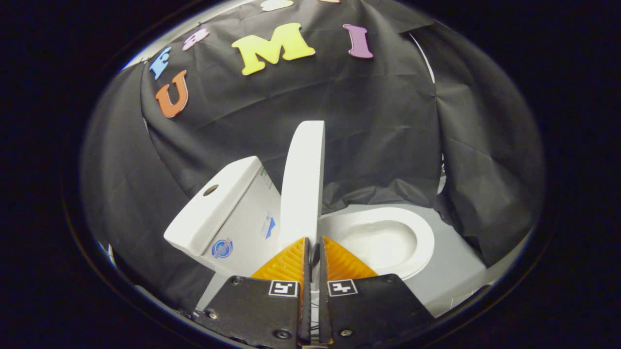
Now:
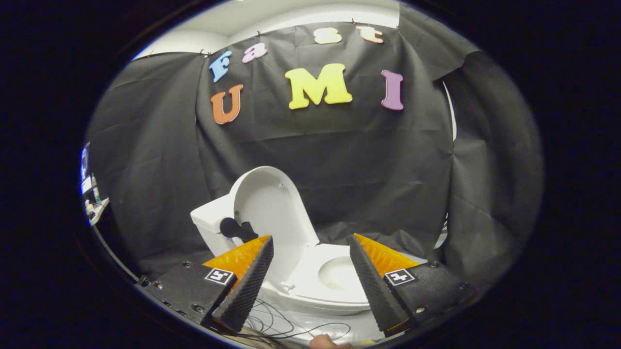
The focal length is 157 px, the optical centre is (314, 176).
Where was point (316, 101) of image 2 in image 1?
[273, 60]
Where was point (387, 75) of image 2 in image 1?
[350, 28]
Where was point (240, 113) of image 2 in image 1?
[190, 97]
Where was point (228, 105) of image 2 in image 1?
[174, 95]
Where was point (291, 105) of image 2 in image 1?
[245, 72]
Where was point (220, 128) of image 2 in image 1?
[173, 121]
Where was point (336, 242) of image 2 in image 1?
[334, 206]
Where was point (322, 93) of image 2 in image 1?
[279, 52]
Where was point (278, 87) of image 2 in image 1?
[226, 59]
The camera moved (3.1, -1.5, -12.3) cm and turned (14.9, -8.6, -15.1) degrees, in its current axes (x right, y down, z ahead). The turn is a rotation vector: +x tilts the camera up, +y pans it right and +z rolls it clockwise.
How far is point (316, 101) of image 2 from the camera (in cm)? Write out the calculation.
In image 1: (273, 60)
Lens distortion: too large to triangulate
Depth ≈ 83.9 cm
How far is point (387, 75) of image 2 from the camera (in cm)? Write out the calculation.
In image 1: (350, 28)
Lens distortion: too large to triangulate
Depth ≈ 68.0 cm
